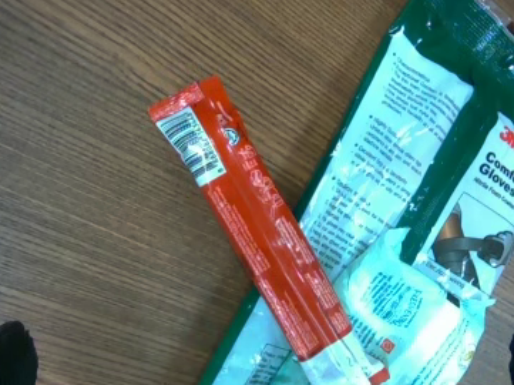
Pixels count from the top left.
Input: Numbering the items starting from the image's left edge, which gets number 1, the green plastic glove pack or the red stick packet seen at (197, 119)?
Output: The red stick packet.
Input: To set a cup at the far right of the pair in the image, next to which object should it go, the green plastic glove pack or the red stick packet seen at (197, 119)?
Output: The green plastic glove pack.
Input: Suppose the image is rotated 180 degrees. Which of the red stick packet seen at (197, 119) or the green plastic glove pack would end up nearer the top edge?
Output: The green plastic glove pack.
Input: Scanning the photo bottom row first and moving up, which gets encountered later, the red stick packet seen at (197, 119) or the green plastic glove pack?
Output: The red stick packet.
